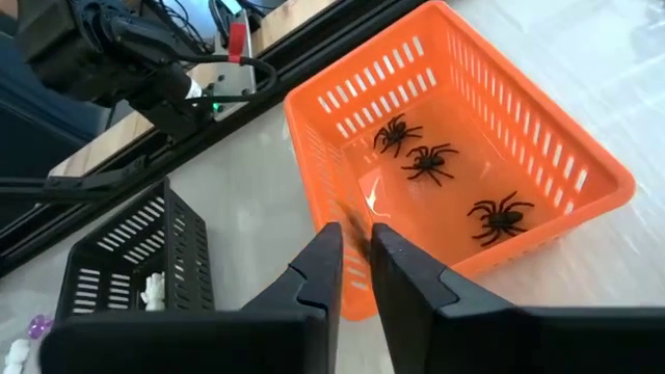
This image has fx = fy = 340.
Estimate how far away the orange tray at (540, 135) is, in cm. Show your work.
Real span ~ 11.3 cm
Edge pixels: (309, 211), (544, 94)
Span in the image = sqrt((544 - 309)**2 + (211 - 94)**2) = 263 px
Depth = focal length * real span / span in the image = 340 * 11.3 / 263 = 14.6 cm
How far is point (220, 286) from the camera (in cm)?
25.2
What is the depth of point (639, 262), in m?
0.141
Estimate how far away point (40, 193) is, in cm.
35.5
